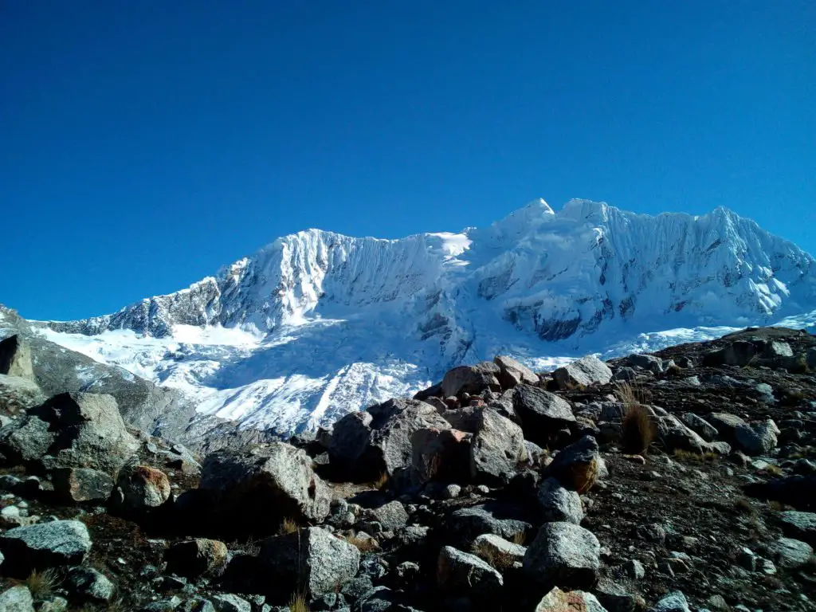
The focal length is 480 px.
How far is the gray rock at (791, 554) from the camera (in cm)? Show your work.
Opposite edges: (768, 548), (813, 557)
True span ≈ 38.6 cm
Span in pixels = sqrt((813 - 768)^2 + (557 - 548)^2) = 46 px
Distance = focal length * true span / span in pixels = 480 * 38.6 / 46 = 402.8 cm
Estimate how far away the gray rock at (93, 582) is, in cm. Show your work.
Opposite edges: (65, 579), (115, 591)
True span ≈ 38.7 cm
Span in pixels = sqrt((115 - 65)^2 + (591 - 579)^2) = 51 px
Distance = focal length * true span / span in pixels = 480 * 38.7 / 51 = 364.2 cm
